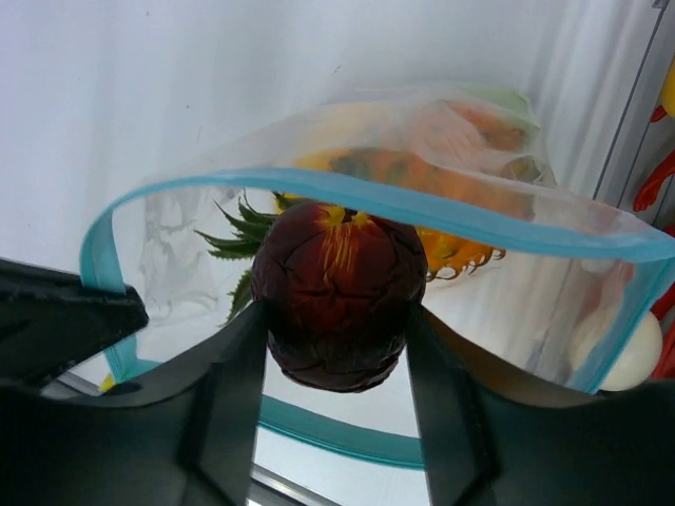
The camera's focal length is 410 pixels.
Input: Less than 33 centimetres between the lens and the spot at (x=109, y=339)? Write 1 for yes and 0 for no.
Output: 1
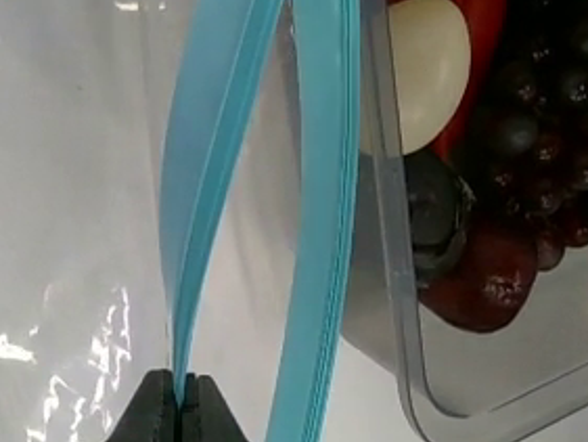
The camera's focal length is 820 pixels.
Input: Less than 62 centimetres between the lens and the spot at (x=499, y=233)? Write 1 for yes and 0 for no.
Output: 1
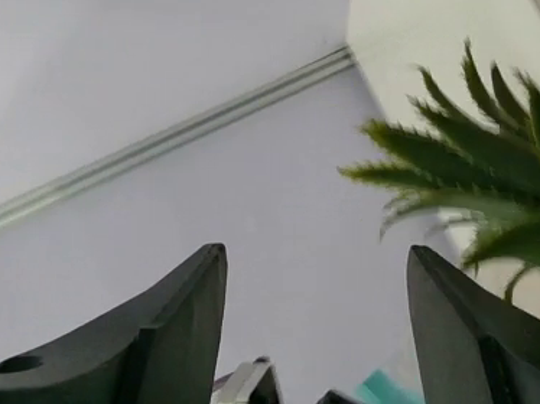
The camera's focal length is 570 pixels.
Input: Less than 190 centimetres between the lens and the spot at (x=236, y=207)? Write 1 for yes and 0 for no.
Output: 1
